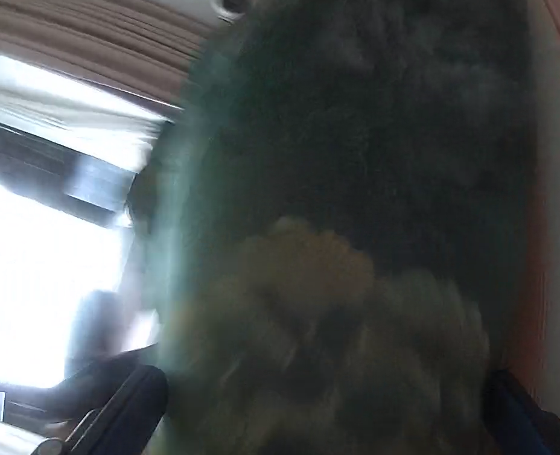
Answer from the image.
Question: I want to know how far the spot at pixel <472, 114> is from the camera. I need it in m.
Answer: 0.12

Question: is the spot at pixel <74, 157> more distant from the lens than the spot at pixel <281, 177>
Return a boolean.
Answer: True

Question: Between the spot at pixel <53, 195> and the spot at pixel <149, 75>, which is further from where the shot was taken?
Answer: spot at pixel <53, 195>

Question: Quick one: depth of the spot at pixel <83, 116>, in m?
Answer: 2.12

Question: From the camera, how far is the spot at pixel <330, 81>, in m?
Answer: 0.11

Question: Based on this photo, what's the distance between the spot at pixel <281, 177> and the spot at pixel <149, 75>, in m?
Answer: 2.14

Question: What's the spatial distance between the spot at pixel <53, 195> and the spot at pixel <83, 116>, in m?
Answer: 0.63

